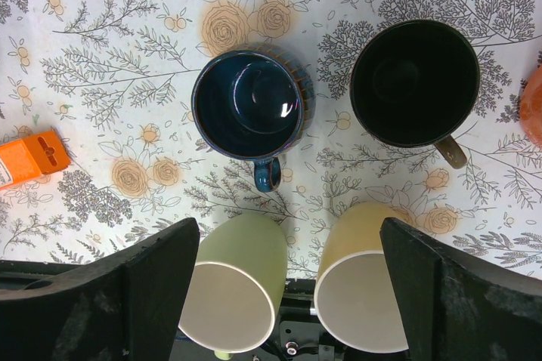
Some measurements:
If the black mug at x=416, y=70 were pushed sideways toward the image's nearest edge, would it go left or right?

right

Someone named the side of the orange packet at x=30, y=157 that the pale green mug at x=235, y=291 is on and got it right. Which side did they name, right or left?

right

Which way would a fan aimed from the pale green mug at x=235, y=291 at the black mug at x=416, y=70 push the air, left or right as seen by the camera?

right

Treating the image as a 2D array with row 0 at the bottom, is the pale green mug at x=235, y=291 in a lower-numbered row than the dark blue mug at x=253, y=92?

yes

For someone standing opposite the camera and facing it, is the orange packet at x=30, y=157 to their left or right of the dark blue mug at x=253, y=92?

right

